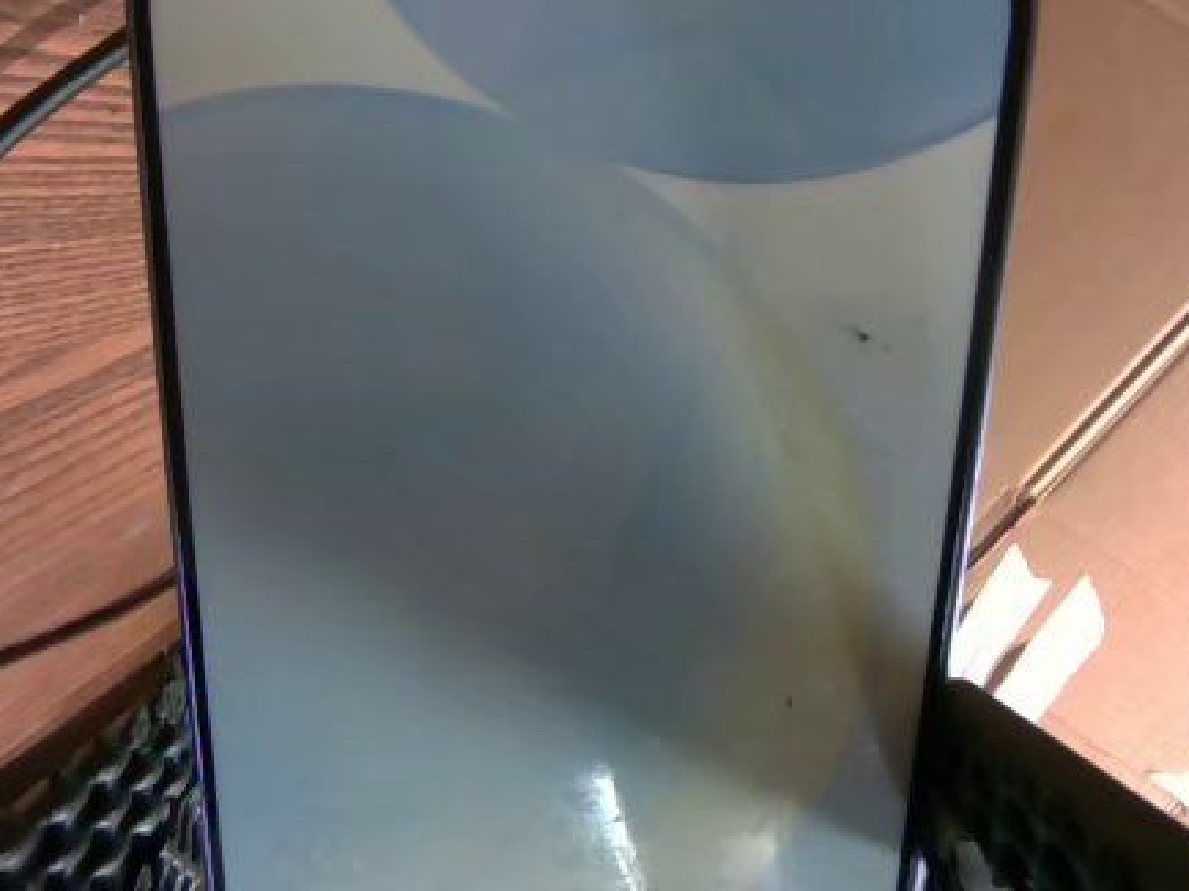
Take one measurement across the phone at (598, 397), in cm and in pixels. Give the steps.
Physical size ≈ 7.7 cm
Opposite edges: (163, 397), (984, 397)
Size in the image = 984 - 163 = 821 px
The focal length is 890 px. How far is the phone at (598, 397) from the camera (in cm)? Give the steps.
Distance from the camera = focal length × physical size / size in the image = 890 × 7.7 / 821 = 8.3 cm
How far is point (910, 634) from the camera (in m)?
0.09
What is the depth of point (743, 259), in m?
0.08
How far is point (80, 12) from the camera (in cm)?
15.9
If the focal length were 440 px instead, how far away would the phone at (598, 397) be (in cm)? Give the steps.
Distance from the camera = focal length × physical size / size in the image = 440 × 7.7 / 821 = 4.1 cm
